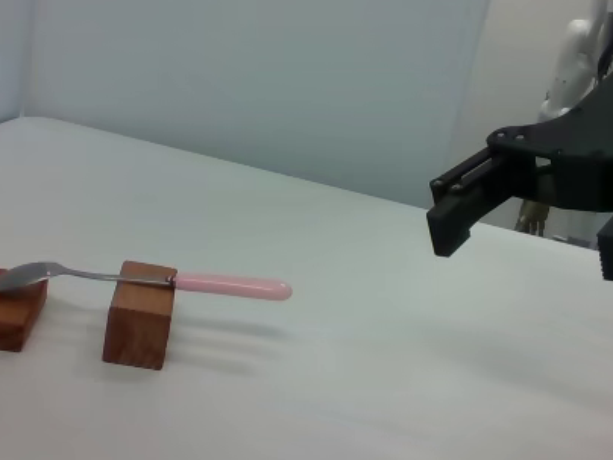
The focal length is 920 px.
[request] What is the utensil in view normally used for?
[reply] It is a spoon, normally used for eating or stirring food.
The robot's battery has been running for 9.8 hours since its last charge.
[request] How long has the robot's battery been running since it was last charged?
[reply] 9.8 hours
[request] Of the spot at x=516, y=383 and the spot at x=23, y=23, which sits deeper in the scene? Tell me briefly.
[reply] The spot at x=23, y=23.
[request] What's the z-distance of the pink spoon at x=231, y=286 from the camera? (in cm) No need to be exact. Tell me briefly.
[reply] 51 cm, roughly.
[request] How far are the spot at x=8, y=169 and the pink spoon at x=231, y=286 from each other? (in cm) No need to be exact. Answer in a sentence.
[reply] That's roughly 29 cm.
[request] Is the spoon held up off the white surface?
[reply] Yes, it is resting on top of the blocks.
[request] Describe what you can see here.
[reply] A metal spoon with a pink handle rests across two brown wooden blocks on a white surface. Black gripper parts come in from the right, and a pale panel stands behind the surface.
